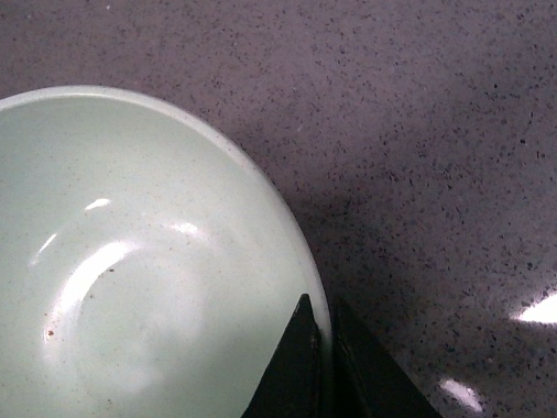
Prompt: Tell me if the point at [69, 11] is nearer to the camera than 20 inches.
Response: yes

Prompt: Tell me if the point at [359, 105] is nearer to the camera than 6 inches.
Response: no

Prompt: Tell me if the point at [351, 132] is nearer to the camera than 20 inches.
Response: yes

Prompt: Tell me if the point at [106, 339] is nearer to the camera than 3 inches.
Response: no

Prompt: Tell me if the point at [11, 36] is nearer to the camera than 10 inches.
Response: no

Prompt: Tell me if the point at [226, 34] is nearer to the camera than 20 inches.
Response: yes

